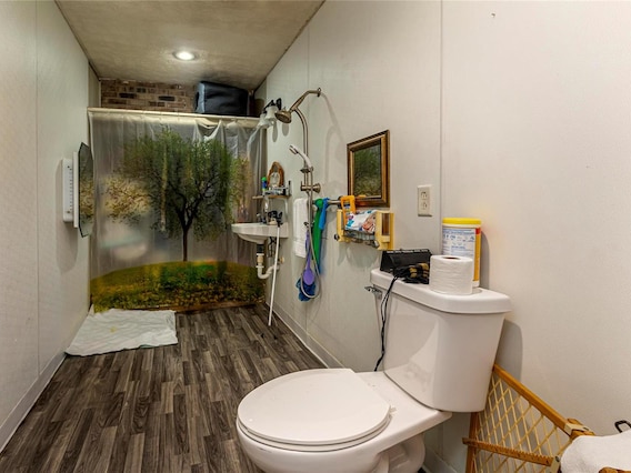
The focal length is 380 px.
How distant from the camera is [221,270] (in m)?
3.86

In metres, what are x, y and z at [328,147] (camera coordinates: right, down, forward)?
(0.08, -0.56, 2.38)

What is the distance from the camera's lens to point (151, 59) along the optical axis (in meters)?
3.35

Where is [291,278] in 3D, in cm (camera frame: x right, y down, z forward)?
(-20, 35, 317)

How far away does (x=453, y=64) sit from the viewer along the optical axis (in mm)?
1383

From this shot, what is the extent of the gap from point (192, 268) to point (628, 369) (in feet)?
11.4

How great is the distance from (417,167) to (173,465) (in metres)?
1.57

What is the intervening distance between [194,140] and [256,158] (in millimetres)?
622

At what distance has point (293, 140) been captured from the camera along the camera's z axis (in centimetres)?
303

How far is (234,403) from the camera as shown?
2000mm

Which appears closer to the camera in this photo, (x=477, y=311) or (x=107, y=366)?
(x=477, y=311)

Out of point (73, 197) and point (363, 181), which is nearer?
point (363, 181)

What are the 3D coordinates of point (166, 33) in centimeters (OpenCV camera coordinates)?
(-115, -155, 287)

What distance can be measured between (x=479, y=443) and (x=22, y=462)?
175 cm

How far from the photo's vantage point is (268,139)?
3830 mm

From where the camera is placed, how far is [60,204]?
242cm

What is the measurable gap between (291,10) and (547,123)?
6.85ft

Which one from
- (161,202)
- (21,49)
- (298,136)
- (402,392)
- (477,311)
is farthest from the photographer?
(161,202)

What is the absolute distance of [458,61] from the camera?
1.36 meters

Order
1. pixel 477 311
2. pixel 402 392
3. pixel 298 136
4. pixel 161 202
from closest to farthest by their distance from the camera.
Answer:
pixel 477 311 < pixel 402 392 < pixel 298 136 < pixel 161 202

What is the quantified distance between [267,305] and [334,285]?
1670 mm

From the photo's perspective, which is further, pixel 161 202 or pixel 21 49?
pixel 161 202

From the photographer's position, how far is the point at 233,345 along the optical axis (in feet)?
9.21
